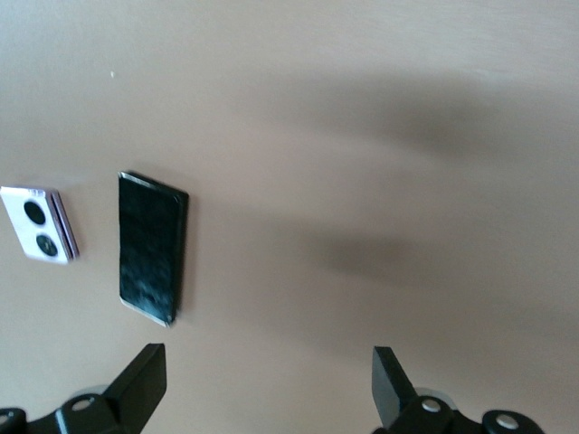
Which way across the photo must the lilac-white folded phone at (39, 225) be dragged so that it reaches the long black slab phone at (151, 250)? Answer right or left.
Right.
Which way in the image should the gripper move, vertically, to back off from the lilac-white folded phone at (39, 225)? Reply with up or down.
Down.
For the gripper to move toward the long black slab phone at (151, 250), is the correct image-space direction up or down?
Up.
